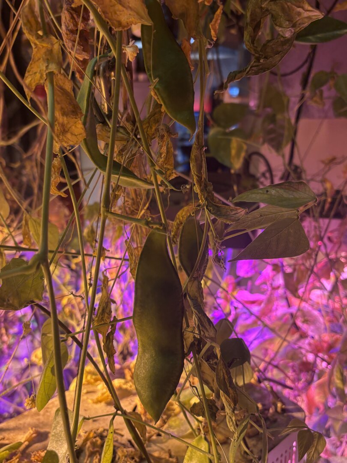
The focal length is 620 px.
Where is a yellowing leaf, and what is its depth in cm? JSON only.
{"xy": [66, 115], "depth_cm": 34.2}
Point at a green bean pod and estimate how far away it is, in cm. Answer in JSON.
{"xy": [157, 326], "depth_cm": 36.1}
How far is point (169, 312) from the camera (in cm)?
35.9
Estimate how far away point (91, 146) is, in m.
0.373
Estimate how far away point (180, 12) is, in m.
0.360
